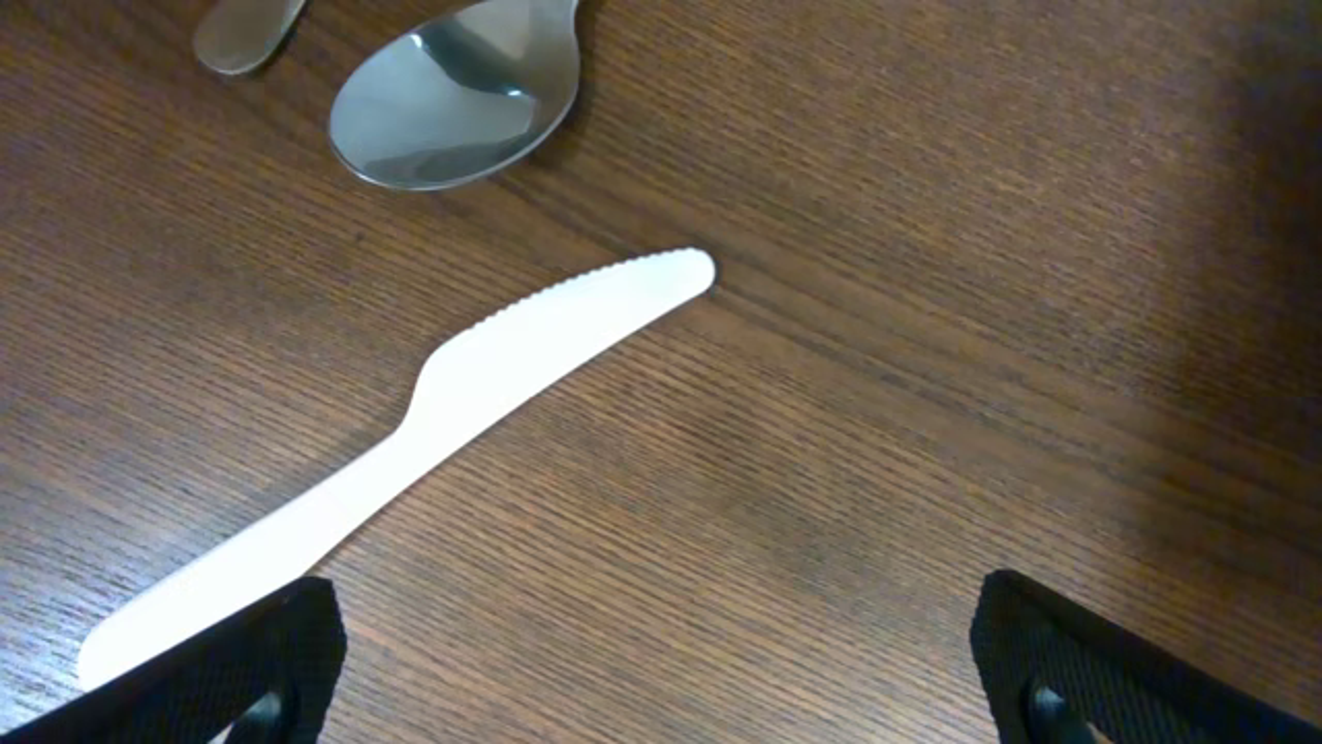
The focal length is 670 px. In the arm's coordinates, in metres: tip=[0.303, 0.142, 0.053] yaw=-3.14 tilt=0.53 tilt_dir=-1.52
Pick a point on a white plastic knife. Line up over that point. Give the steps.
White plastic knife: at (525, 348)
Going straight down, the gripper lands at: (667, 535)
Error right in the picture: about -0.034 m
Error up in the picture: about 0.044 m
Picture right, in the arm's axes = (cos(yaw), sin(yaw)) = (cos(-3.14), sin(-3.14)) = (-1.000, -0.002)
Picture up, in the arm's axes = (-sin(yaw), cos(yaw)) = (0.002, -1.000)
Move = error right * picture right + error up * picture up = -0.034 * (-1.000, -0.002) + 0.044 * (0.002, -1.000) = (0.034, -0.044) m
Goal = tip + move = (0.303, 0.142) + (0.034, -0.044) = (0.337, 0.098) m
Distance to move = sqrt(0.034^2 + (-0.044)^2) = 0.056 m
Lined up to begin with (within 0.02 m)? 0.056 >= 0.02, so no
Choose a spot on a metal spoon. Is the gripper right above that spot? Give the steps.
Metal spoon: at (457, 100)
Going straight down, the gripper lands at: (667, 535)
Error right in the picture: about -0.048 m
Error up in the picture: about 0.099 m
Picture right, in the arm's axes = (cos(yaw), sin(yaw)) = (cos(-3.14), sin(-3.14)) = (-1.000, -0.002)
Picture up, in the arm's axes = (-sin(yaw), cos(yaw)) = (0.002, -1.000)
Move = error right * picture right + error up * picture up = -0.048 * (-1.000, -0.002) + 0.099 * (0.002, -1.000) = (0.048, -0.099) m
Goal = tip + move = (0.303, 0.142) + (0.048, -0.099) = (0.351, 0.043) m
Distance to move = sqrt(0.048^2 + (-0.099)^2) = 0.110 m
Lined up (within 0.02 m)? 0.110 >= 0.02, so no
